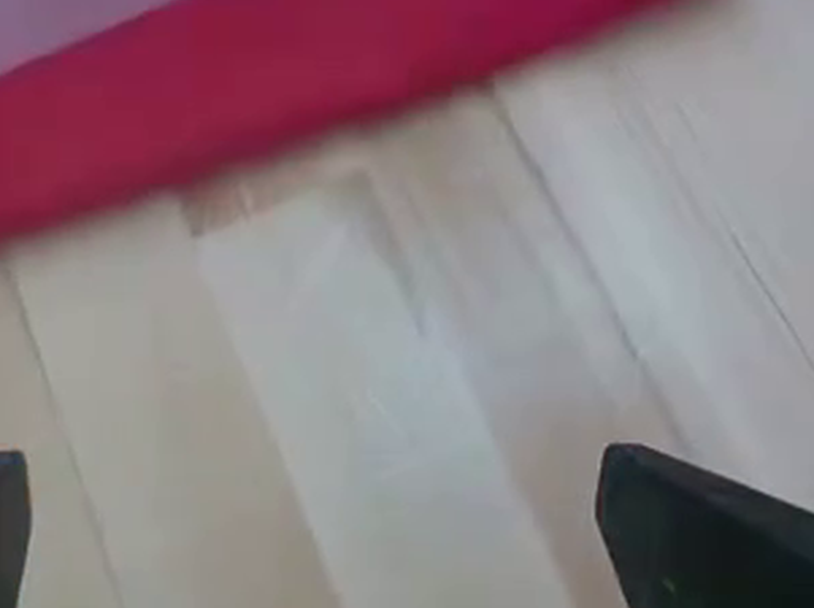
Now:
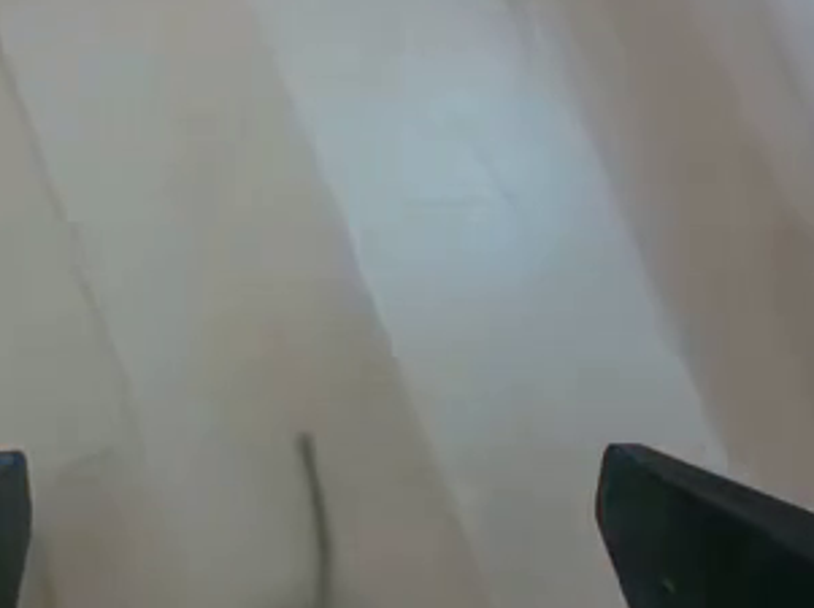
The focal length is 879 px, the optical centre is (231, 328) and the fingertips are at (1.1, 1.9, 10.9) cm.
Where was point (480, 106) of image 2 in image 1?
[387, 375]
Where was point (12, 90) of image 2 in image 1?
[41, 373]
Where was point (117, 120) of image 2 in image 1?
[118, 393]
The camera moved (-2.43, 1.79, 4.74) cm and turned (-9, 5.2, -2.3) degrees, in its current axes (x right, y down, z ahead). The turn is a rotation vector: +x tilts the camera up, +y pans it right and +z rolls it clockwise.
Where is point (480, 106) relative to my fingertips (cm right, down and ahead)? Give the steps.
In image 1: (387, 375)
Lens distortion: small
With the camera's turn undone = (387, 375) rotated by (9, -5.2, 2.3) degrees = (307, 241)
Disparity in x = 307 - 480 = -173 px
Pixels from centre = 307 - 231 = 76 px
Depth = (focal length * move right - pixels from centre * move ahead) / disparity = (879 * (-2.43) - 76 * 4.74) / (-173) = (-2135.97 - 360.24) / (-173) = -2496.21 / (-173) = 14.4 cm
Right of the camera = (x - centre x) * depth / focal length = (480 - 231) * 14.4 / 879 = 4.1 cm
Down from the camera = (y - centre y) * depth / focal length = (106 - 328) * 14.4 / 879 = -3.6 cm
Offset = (right, down, depth) - fingertips = (4.1, -3.6, 14.4) - (1.1, 1.9, 10.9) = (3.0, -5.5, 3.5) cm
Between the fingers? no
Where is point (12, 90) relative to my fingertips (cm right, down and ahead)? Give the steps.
In image 1: (41, 373)
Lens distortion: small
With the camera's turn undone = (41, 373) rotated by (9, -5.2, 2.3) degrees = (-45, 224)
Disparity in y = 224 - 90 = 134 px
Pixels from centre = 224 - 328 = -104 px
Depth = (focal length * move down - pixels from centre * move ahead) / disparity = (879 * 1.79 - (-104) * 4.74) / 134 = (1573.41 - (-492.96)) / 134 = 2066.37 / 134 = 15.4 cm
Right of the camera = (x - centre x) * depth / focal length = (12 - 231) * 15.4 / 879 = -3.8 cm
Down from the camera = (y - centre y) * depth / focal length = (90 - 328) * 15.4 / 879 = -4.2 cm
Offset = (right, down, depth) - fingertips = (-3.8, -4.2, 15.4) - (1.1, 1.9, 10.9) = (-4.9, -6.1, 4.5) cm
Between the fingers? no
